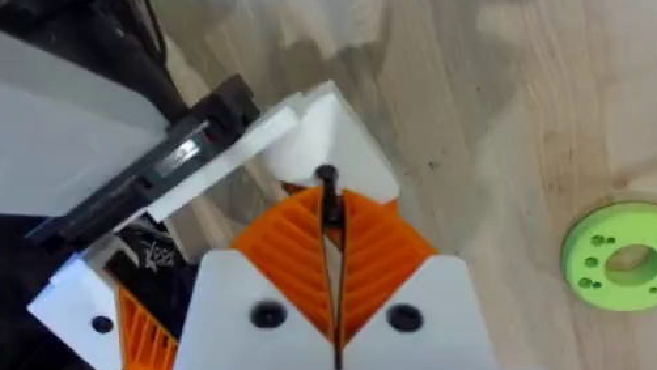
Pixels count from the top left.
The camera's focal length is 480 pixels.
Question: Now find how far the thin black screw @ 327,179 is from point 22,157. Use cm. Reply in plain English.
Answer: The Euclidean distance from point 22,157 to the thin black screw @ 327,179 measures 11.1 cm.

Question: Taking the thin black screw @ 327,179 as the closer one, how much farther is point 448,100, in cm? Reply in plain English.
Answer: The depth of point 448,100 exceeds that of the thin black screw @ 327,179 by 14.4 cm.

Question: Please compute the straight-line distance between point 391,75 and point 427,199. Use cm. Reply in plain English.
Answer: The direct distance between point 391,75 and point 427,199 works out to 10.4 cm.

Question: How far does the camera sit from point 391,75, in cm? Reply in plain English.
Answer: The distance between the lens and point 391,75 is 34.9 cm.

